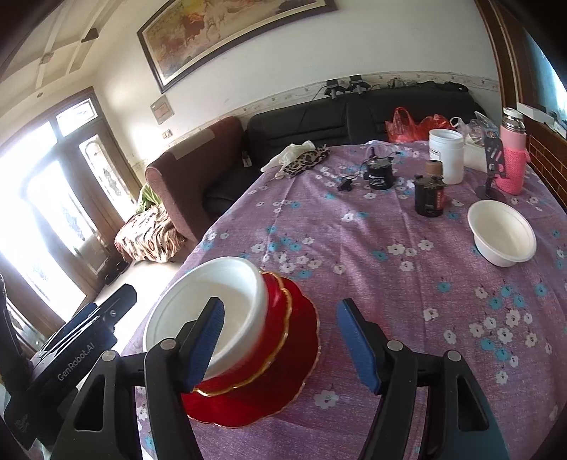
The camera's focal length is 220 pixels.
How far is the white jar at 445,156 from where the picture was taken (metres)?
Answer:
0.318 metres.
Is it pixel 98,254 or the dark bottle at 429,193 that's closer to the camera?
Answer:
Going with the dark bottle at 429,193.
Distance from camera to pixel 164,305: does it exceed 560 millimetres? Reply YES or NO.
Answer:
NO.
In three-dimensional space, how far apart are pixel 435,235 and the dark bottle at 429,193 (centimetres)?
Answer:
Best guess: 6.9 centimetres.
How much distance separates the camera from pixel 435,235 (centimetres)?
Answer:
Close to 27.9 centimetres.
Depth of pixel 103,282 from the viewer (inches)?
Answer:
85.9 inches.
